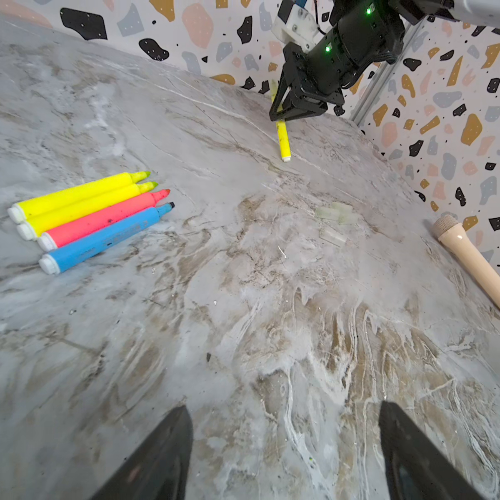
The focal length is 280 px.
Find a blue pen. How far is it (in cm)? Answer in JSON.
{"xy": [61, 259], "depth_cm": 20.3}
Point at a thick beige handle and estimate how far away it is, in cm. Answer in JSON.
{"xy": [452, 238], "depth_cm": 54.6}
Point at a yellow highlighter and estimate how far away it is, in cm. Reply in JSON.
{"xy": [27, 209], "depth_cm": 21.2}
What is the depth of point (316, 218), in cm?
41.5
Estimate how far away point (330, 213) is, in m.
0.419
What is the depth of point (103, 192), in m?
0.256
